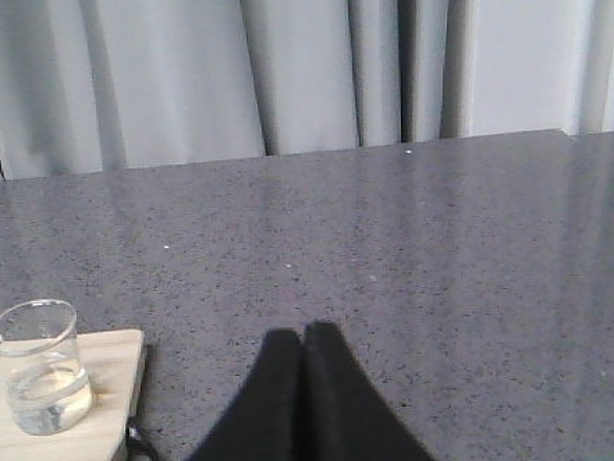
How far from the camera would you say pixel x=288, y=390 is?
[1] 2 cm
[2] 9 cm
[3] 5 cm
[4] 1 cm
[2]
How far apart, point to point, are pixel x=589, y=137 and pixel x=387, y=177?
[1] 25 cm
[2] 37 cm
[1]
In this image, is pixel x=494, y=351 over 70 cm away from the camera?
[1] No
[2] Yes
[1]
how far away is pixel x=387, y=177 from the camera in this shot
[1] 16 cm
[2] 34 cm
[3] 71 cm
[3]
